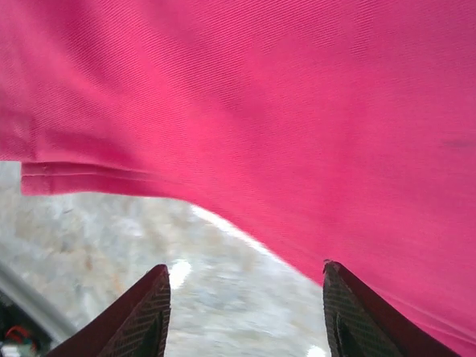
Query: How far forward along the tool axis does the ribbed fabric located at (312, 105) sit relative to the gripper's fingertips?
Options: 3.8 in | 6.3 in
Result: 3.8 in
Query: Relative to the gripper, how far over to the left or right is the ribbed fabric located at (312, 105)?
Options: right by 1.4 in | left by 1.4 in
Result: right by 1.4 in
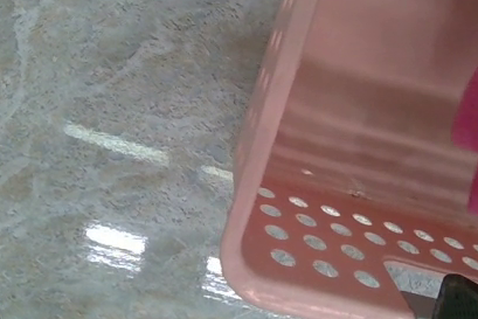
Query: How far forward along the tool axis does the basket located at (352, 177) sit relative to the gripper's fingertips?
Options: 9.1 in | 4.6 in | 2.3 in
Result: 4.6 in
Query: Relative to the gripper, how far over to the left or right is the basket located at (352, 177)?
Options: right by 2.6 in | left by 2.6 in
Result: right by 2.6 in
